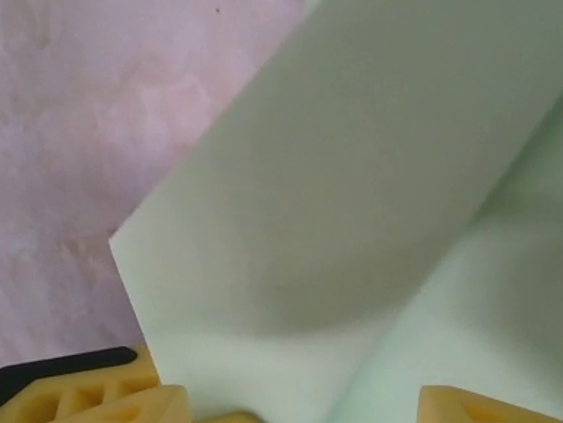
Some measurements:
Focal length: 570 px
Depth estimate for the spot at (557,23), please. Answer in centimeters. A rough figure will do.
8 centimeters
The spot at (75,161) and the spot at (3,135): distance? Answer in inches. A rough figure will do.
2 inches
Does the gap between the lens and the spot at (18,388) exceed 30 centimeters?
No
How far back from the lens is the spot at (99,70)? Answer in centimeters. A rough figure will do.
17 centimeters
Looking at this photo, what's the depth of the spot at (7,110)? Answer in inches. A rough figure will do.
9 inches
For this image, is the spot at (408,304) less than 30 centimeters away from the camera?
Yes
